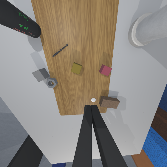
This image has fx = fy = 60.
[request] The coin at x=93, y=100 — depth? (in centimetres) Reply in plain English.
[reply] Roughly 33.4 cm from the viewpoint.
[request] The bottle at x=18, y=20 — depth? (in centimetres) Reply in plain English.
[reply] Roughly 14.2 cm from the viewpoint.
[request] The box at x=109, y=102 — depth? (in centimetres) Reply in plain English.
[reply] Roughly 31.0 cm from the viewpoint.
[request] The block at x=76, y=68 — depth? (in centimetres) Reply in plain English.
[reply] Roughly 23.9 cm from the viewpoint.
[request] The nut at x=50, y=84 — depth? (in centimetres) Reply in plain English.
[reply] Roughly 28.5 cm from the viewpoint.
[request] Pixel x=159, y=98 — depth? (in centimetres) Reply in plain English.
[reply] Roughly 34.9 cm from the viewpoint.
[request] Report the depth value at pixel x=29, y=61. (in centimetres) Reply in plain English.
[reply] Close to 25.7 cm.
